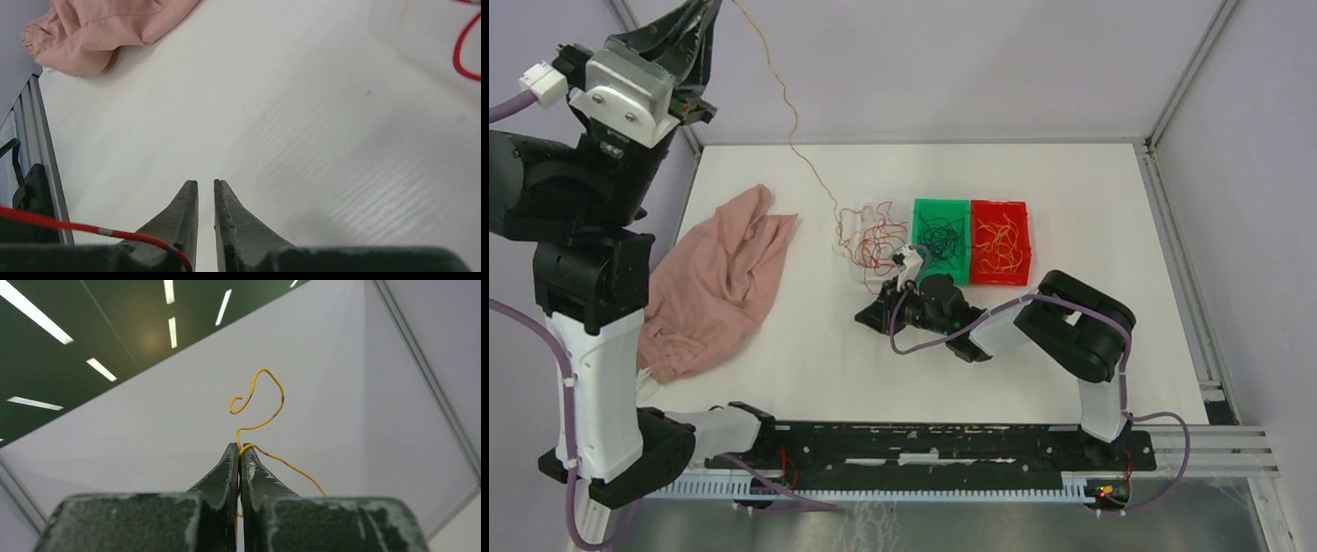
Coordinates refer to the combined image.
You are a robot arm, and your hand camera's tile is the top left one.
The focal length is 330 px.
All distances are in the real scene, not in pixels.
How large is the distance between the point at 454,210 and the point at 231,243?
11.5 cm

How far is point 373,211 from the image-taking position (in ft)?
0.537

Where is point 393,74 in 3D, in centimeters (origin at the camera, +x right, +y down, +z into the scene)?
(7.8, -3.1, 17.9)

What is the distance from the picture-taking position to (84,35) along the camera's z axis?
29.9 centimetres

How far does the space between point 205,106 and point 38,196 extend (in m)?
0.249

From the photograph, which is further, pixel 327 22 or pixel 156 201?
pixel 156 201

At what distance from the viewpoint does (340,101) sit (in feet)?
0.627

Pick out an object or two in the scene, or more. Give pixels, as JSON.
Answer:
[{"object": "red strand", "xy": [38, 220]}]

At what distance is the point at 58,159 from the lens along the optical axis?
379mm

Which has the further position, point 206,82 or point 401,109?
point 206,82

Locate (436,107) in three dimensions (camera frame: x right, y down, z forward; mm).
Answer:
(90, -13, 163)

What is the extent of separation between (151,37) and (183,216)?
25.6cm

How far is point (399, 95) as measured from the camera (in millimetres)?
174

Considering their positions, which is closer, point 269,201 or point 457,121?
point 457,121

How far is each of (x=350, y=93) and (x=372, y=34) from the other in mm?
35

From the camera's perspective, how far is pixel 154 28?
1.017ft

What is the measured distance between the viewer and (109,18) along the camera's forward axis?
11.89 inches

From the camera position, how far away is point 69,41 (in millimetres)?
327
